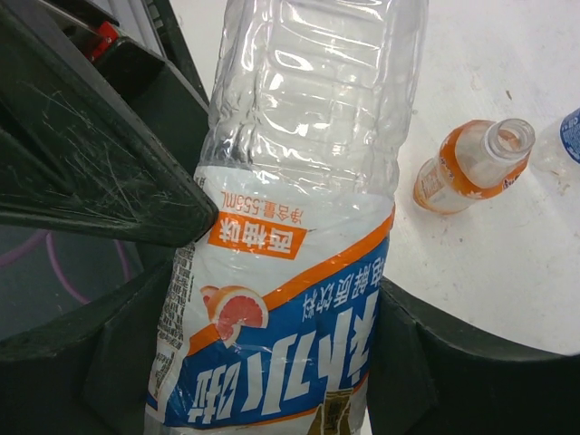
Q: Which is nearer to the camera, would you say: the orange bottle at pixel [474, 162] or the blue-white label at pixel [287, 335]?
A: The blue-white label is closer.
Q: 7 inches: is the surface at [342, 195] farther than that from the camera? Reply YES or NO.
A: NO
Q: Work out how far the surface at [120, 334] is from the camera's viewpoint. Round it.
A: Roughly 3 inches from the viewpoint.
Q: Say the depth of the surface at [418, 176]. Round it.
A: Around 18 inches.
